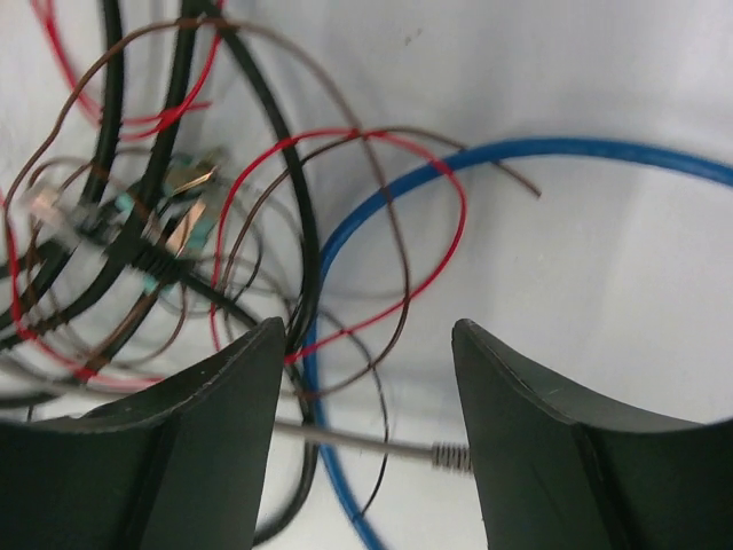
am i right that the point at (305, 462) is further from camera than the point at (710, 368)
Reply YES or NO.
YES.
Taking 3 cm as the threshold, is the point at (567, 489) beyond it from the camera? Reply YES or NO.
YES.
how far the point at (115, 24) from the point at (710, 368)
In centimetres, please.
Around 24.7 cm.
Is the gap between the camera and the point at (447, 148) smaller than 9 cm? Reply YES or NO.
NO.
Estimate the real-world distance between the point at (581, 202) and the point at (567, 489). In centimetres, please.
Around 11.4 cm.
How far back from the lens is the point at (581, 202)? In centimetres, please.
Around 15.2 cm.
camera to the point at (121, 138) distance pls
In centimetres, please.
Around 17.0 cm.
